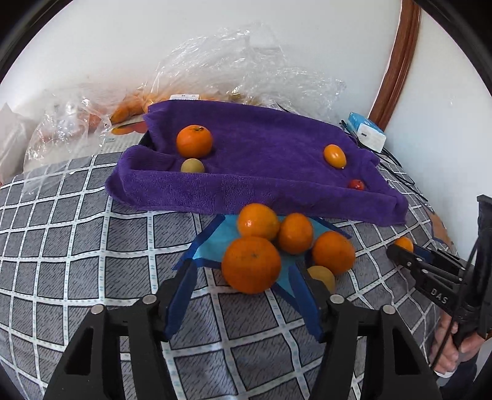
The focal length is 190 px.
estimated width of the oval fruit @ (x=251, y=264) ... 0.039 m
distance the purple towel @ (x=265, y=157) to the oval fruit @ (x=251, y=264) ... 0.163 m
